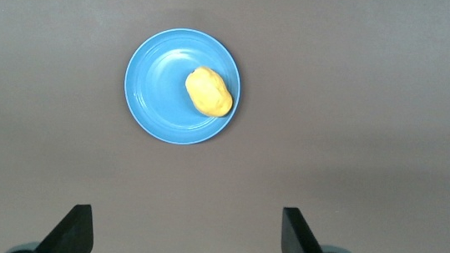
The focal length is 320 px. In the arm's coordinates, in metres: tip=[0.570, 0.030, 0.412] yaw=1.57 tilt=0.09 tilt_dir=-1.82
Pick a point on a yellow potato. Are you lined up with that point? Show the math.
Yellow potato: at (210, 96)
Spot straight below the gripper: (222, 110)
Gap right in the picture ≈ -0.019 m
Gap up in the picture ≈ 0.024 m
Picture right, in the arm's axes = (cos(yaw), sin(yaw)) = (cos(1.57), sin(1.57)) = (0.001, 1.000)
Picture up, in the arm's axes = (-sin(yaw), cos(yaw)) = (-1.000, 0.001)
Move = gap right × picture right + gap up × picture up = -0.019 × (0.001, 1.000) + 0.024 × (-1.000, 0.001) = (-0.024, -0.019) m
New position = tip + move = (0.570, 0.030) + (-0.024, -0.019) = (0.546, 0.011) m
Distance to move = √((-0.024)² + (-0.019)²) = 0.031 m
Lined up (within 0.02 m)? 0.031 ≥ 0.02, so no
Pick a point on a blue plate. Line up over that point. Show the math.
Blue plate: at (158, 98)
Spot straight below the gripper: (222, 110)
Gap right in the picture ≈ -0.116 m
Gap up in the picture ≈ 0.016 m
Picture right, in the arm's axes = (cos(yaw), sin(yaw)) = (cos(1.57), sin(1.57)) = (0.001, 1.000)
Picture up, in the arm's axes = (-sin(yaw), cos(yaw)) = (-1.000, 0.001)
Move = gap right × picture right + gap up × picture up = -0.116 × (0.001, 1.000) + 0.016 × (-1.000, 0.001) = (-0.016, -0.116) m
New position = tip + move = (0.570, 0.030) + (-0.016, -0.116) = (0.554, -0.086) m
Distance to move = √((-0.016)² + (-0.116)²) = 0.117 m
Already lined up (within 0.02 m)? 0.117 ≥ 0.02, so no
